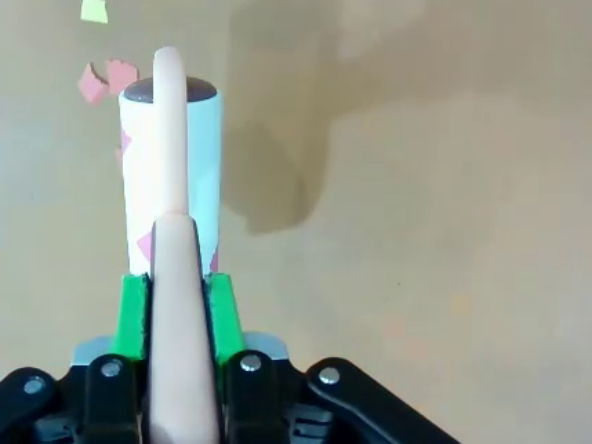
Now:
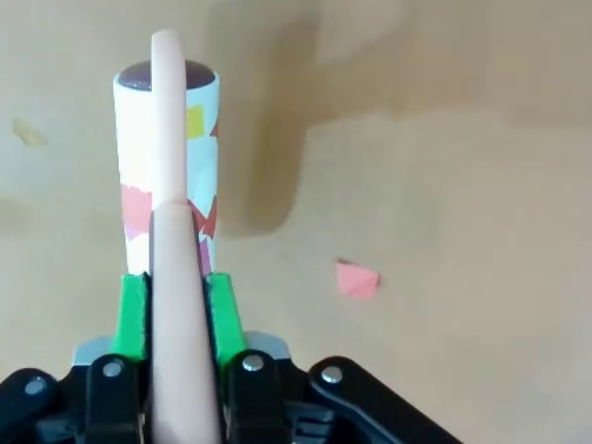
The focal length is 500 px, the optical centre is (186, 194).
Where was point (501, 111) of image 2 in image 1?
[205, 2]
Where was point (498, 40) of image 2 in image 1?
out of view
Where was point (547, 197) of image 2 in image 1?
[253, 65]
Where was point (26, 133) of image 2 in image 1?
out of view
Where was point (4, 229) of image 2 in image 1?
out of view
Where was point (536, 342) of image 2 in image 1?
[280, 201]
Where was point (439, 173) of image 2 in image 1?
hidden
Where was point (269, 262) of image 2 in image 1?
[75, 157]
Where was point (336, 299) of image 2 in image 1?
[122, 181]
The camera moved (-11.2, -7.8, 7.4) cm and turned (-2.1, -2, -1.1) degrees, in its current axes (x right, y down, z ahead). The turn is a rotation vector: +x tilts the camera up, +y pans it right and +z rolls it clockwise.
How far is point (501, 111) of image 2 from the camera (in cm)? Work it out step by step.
Same point in image 1: (205, 2)
Lens distortion: too large to triangulate
Estimated depth ≈ 18.0 cm
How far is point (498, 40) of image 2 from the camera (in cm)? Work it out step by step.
Same point in image 1: out of view, so can't triangulate
Estimated depth ≈ 17.2 cm
